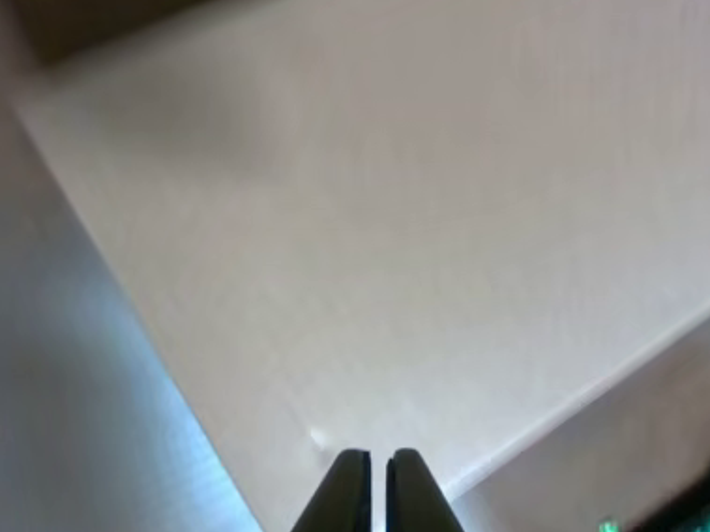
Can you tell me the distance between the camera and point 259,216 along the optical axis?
0.16m

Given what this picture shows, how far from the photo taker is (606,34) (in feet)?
0.61

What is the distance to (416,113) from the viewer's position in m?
0.17

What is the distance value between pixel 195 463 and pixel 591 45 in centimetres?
24.2

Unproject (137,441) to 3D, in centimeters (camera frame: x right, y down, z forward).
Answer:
(-9.7, 7.8, 27.4)

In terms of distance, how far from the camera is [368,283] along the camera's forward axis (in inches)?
6.88

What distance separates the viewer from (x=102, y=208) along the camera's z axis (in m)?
0.14

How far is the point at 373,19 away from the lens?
15.8 centimetres

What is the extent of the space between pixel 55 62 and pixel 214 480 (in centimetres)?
19.6

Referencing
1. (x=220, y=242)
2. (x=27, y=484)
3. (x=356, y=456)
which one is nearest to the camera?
(x=356, y=456)

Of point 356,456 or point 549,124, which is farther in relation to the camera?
point 549,124

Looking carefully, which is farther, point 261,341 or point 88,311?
point 88,311

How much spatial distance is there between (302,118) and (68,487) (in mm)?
207

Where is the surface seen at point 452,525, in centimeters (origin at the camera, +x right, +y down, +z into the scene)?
(1.1, 2.9, 6.8)

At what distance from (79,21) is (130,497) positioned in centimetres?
20.3

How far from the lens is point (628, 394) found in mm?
398

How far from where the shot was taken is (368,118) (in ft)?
0.54

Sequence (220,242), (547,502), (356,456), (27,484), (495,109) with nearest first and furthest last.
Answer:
(356,456) < (220,242) < (495,109) < (27,484) < (547,502)

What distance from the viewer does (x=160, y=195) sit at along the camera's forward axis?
0.487 feet

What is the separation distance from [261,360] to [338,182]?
0.05 meters

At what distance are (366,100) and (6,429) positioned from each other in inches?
7.98

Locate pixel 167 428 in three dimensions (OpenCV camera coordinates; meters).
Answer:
(-0.085, 0.073, 0.278)

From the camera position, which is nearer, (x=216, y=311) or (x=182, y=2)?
(x=216, y=311)
